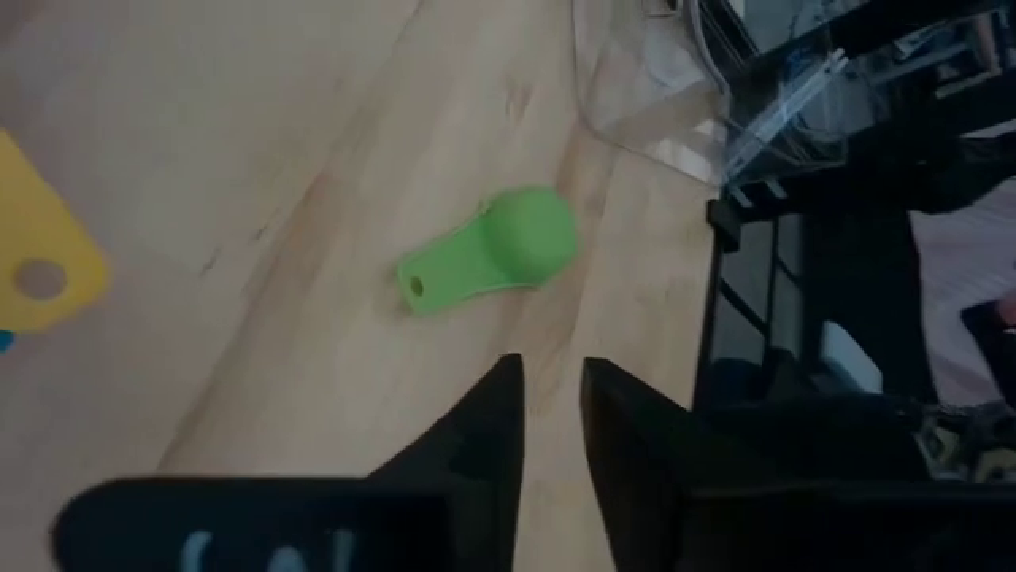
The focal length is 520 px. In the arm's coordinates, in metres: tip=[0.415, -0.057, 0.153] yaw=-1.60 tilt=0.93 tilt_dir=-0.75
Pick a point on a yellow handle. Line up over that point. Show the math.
Yellow handle: pixel (43, 274)
Going straight down, the gripper lands at: (297, 416)
Gap right in the image ≈ -0.090 m
Gap up in the image ≈ 0.030 m
Image right, in the arm's axes = (cos(yaw), sin(yaw)) = (cos(-1.60), sin(-1.60)) = (-0.029, -1.000)
Image up, in the arm's axes = (-sin(yaw), cos(yaw)) = (1.000, -0.029)
Move = gap right · image right + gap up · image up = -0.090 · (-0.029, -1.000) + 0.030 · (1.000, -0.029) = (0.033, 0.089) m
Goal = tip + move = (0.415, -0.057) + (0.033, 0.089) = (0.448, 0.032) m
Distance to move = √(0.033² + 0.089²) = 0.095 m
Lined up before the move (within 0.02 m)? 0.095 ≥ 0.02, so no
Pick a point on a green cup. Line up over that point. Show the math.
Green cup: pixel (532, 235)
Going straight down, the gripper lands at: (297, 416)
Gap right in the image ≈ 0.109 m
Gap up in the image ≈ 0.104 m
Image right, in the arm's axes = (cos(yaw), sin(yaw)) = (cos(-1.60), sin(-1.60)) = (-0.029, -1.000)
Image up, in the arm's axes = (-sin(yaw), cos(yaw)) = (1.000, -0.029)
Move = gap right · image right + gap up · image up = 0.109 · (-0.029, -1.000) + 0.104 · (1.000, -0.029) = (0.101, -0.112) m
Goal = tip + move = (0.415, -0.057) + (0.101, -0.112) = (0.516, -0.169) m
Distance to move = √(0.101² + (-0.112)²) = 0.151 m
Lined up before the move (within 0.02 m)? 0.151 ≥ 0.02, so no
